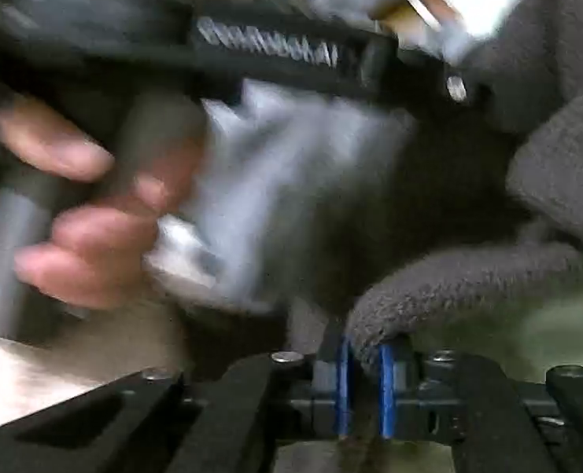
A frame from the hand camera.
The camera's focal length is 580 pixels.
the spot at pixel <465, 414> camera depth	0.08 m.
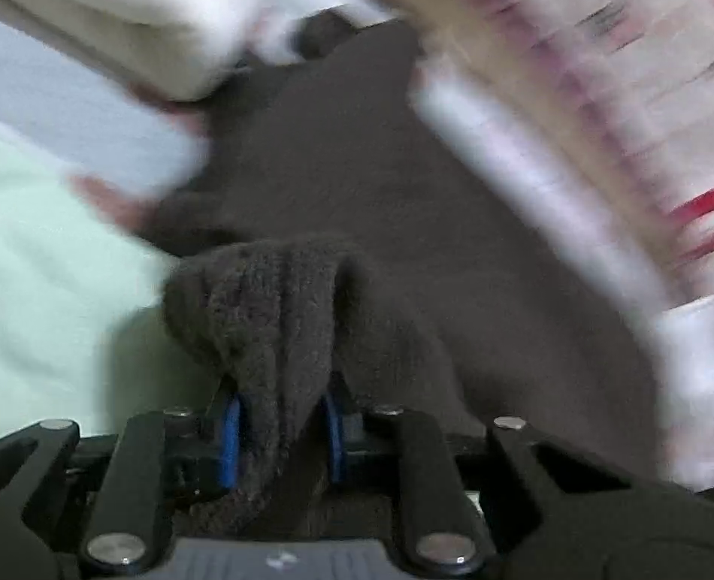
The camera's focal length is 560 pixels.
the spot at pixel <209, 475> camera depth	0.09 m.
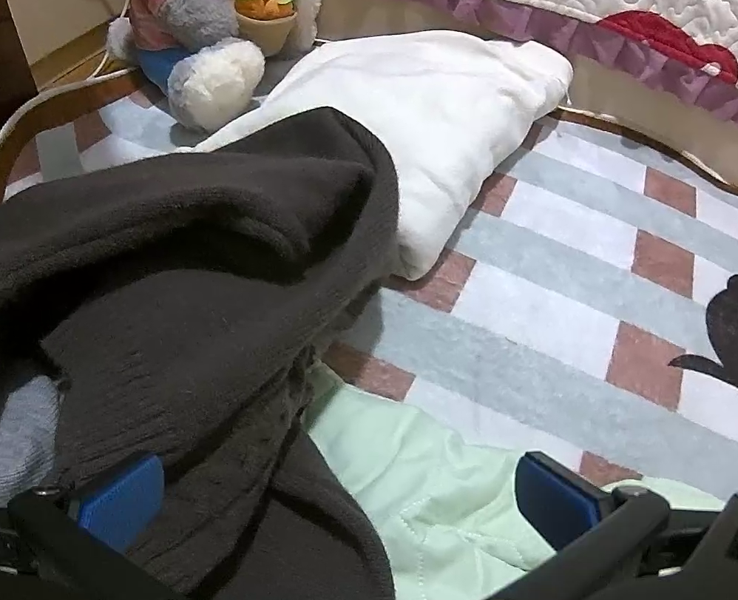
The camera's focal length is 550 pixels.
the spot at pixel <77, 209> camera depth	0.33 m.
